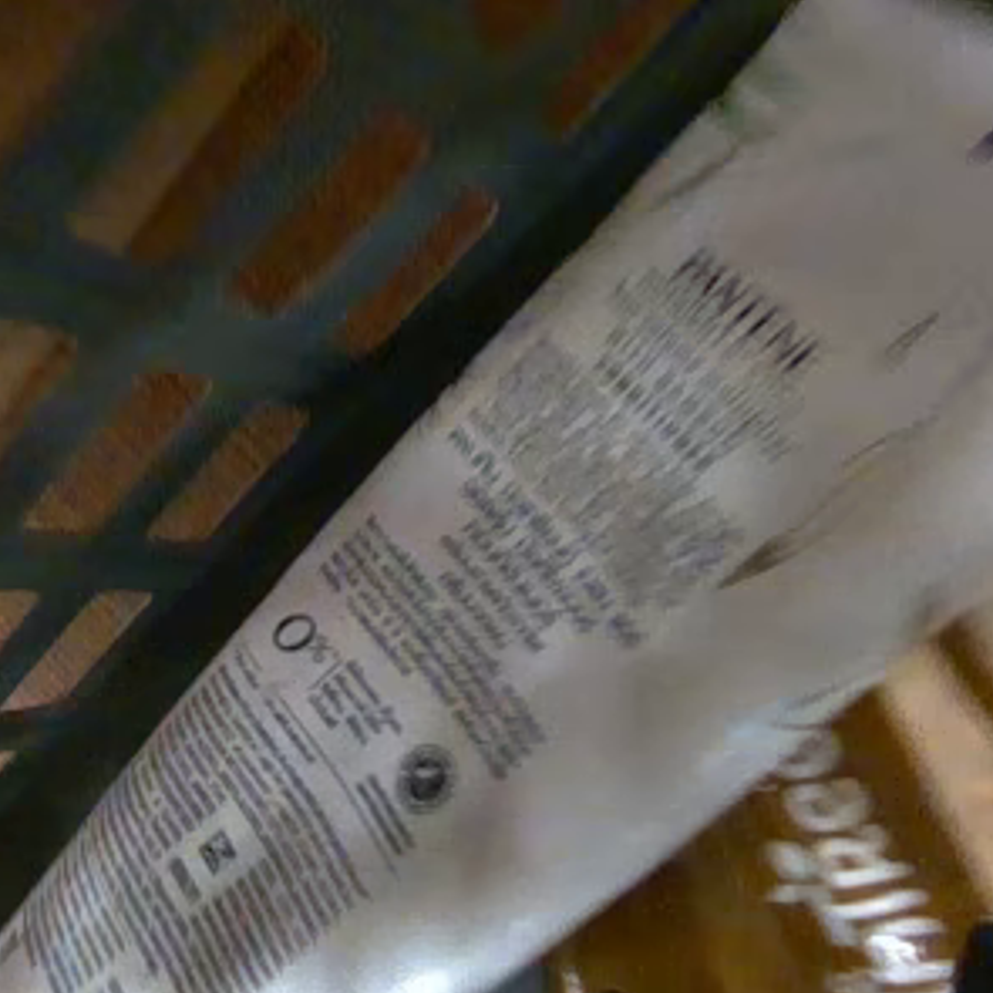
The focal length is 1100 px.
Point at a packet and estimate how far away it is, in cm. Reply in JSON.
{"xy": [944, 277], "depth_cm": 10.4}
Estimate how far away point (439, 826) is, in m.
0.121
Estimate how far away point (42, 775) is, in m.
0.177
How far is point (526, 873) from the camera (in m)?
0.119
